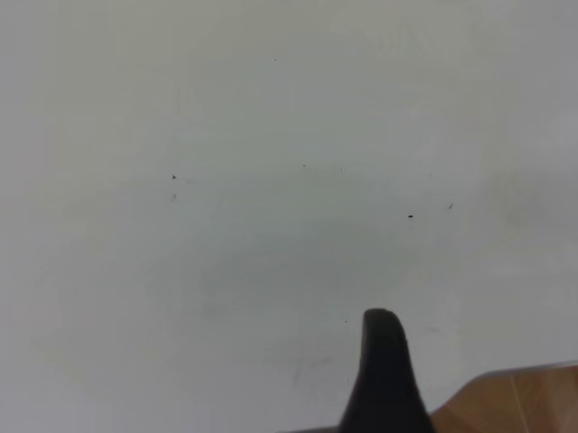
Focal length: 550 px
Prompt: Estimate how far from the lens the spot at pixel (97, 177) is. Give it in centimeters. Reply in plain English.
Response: About 49.4 cm.

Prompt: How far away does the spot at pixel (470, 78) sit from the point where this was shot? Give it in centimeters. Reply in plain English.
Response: Close to 52.0 cm.

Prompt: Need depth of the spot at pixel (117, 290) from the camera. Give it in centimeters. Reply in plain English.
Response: It's about 44.6 cm away.

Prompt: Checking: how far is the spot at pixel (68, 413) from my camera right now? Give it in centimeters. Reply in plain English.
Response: 40.7 cm.

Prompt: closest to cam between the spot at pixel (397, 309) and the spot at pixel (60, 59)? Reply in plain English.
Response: The spot at pixel (397, 309) is nearer the lens.

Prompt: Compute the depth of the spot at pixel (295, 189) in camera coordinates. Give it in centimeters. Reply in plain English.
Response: It's about 47.9 cm away.

